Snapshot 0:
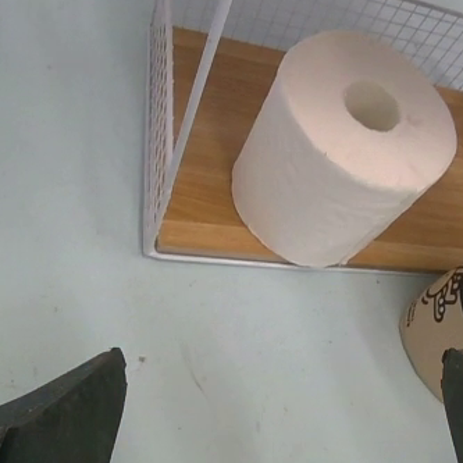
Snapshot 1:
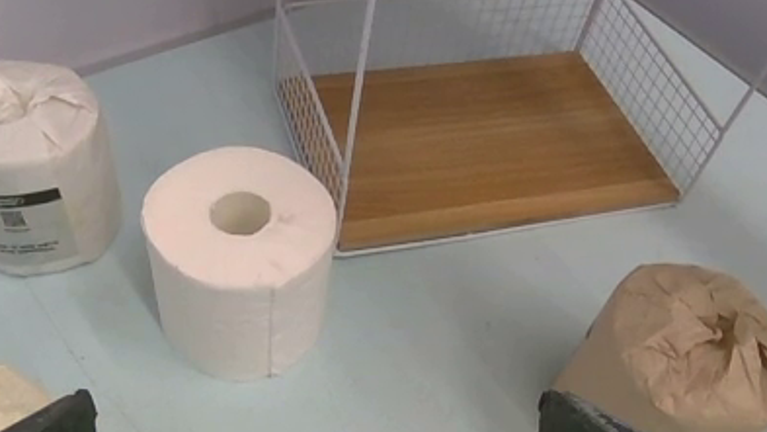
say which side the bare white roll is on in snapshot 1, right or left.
left
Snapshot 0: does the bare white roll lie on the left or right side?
right
